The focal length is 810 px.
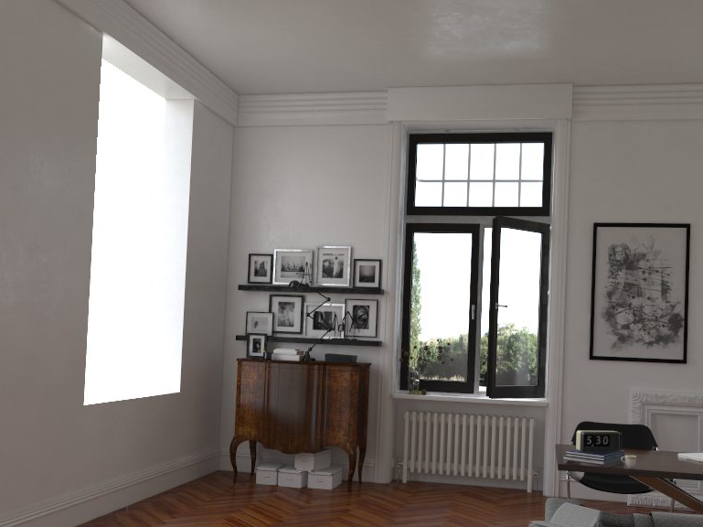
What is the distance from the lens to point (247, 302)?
8.58m

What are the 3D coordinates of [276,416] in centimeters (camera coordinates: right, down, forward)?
(-71, 146, 767)

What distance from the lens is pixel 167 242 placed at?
7.75 m

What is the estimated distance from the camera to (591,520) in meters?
3.44

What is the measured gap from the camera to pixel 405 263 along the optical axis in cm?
850

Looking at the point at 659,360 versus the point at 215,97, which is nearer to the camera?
the point at 659,360

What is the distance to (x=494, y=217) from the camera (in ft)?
27.4

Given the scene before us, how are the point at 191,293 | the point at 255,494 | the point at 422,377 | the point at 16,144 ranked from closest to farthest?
the point at 16,144, the point at 255,494, the point at 191,293, the point at 422,377

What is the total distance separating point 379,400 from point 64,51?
14.3ft

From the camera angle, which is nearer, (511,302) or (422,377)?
(511,302)

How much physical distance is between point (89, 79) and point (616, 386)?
536 cm

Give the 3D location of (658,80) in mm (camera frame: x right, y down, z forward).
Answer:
(2897, -1725, 7692)

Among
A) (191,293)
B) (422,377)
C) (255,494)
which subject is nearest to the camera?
(255,494)

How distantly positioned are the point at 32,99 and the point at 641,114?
5438mm

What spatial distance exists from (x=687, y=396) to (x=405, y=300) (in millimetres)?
2895

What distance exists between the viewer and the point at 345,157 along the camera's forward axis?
27.8 ft

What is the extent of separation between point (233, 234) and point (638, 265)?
13.6ft

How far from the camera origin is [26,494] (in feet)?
17.5

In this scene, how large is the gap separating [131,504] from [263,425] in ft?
4.93

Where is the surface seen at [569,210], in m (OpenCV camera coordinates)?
(2.13, -0.51, 7.91)

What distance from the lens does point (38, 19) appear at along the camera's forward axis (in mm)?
5469

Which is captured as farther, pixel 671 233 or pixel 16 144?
pixel 671 233

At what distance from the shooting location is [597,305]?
25.4 ft
